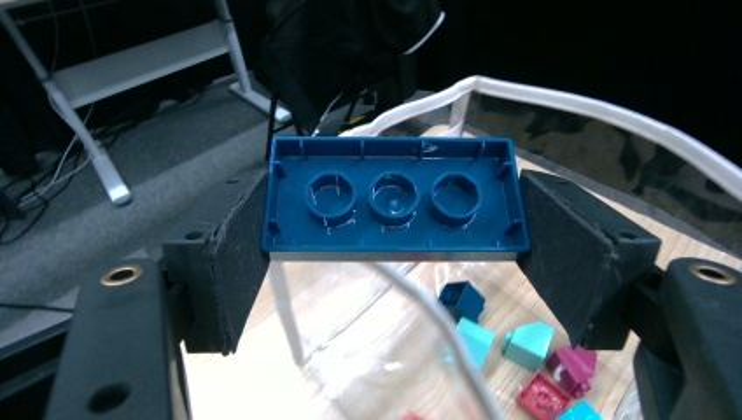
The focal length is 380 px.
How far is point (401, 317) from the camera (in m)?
0.379
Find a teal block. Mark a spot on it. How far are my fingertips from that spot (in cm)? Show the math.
Where the fingertips would meet: pixel (387, 193), depth ≈ 10.8 cm
Teal block: pixel (527, 342), depth ≈ 32.0 cm
Forward = object depth − fingertip depth = 32.0 − 10.8 = 21.2 cm
Right of the fingertips ≈ 12.8 cm
Down from the fingertips ≈ 11.6 cm
Total distance = √(forward² + right² + down²) = √(21.2² + 12.8² + 11.6²) = 27.3 cm
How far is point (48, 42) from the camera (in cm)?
150.9
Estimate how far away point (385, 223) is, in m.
0.099
